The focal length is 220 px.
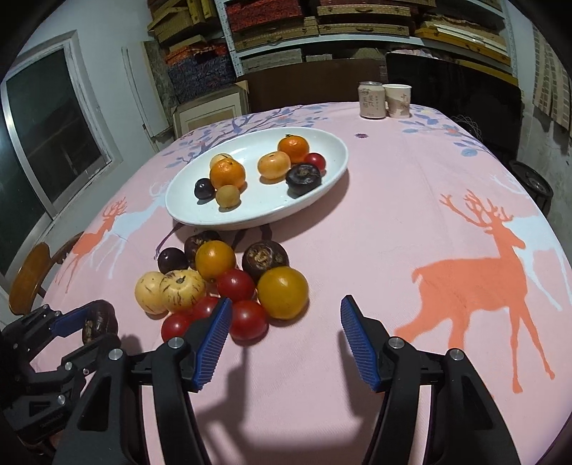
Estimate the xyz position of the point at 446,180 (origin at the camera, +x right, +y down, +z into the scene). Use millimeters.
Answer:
(215, -86, 231)

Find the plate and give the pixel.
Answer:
(332, 171)

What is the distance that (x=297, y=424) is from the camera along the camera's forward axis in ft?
0.342

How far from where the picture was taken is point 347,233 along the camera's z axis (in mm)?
208

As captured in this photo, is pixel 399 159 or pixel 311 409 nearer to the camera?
pixel 311 409

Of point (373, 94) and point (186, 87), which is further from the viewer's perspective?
point (186, 87)

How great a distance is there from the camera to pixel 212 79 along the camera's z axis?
1.207m

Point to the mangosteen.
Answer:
(98, 322)

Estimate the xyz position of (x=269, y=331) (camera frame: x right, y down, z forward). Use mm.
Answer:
(-14, 65, 156)

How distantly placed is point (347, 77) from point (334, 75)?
0.244 ft

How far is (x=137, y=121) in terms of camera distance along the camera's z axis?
110.2cm

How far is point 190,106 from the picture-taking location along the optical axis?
4.170 feet

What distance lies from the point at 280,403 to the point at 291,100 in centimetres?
144.2

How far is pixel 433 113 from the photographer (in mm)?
418

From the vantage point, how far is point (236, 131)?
0.532 m

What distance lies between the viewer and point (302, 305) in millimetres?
149

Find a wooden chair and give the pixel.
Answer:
(28, 279)

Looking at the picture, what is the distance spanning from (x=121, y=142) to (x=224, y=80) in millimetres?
833

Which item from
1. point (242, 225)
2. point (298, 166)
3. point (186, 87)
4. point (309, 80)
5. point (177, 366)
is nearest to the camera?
point (177, 366)

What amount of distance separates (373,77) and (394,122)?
906 millimetres
